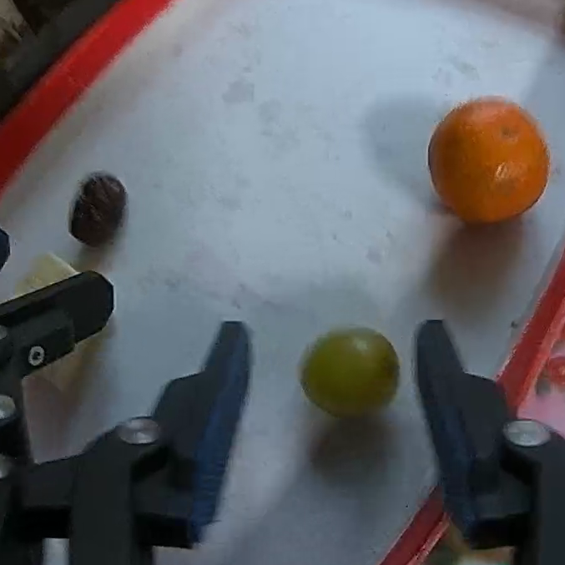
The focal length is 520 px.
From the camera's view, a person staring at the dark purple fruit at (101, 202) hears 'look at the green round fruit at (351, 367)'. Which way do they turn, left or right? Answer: Right.
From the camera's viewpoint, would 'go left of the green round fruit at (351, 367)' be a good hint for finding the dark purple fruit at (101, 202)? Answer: Yes.
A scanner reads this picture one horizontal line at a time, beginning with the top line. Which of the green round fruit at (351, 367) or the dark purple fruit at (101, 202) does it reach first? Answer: The dark purple fruit.
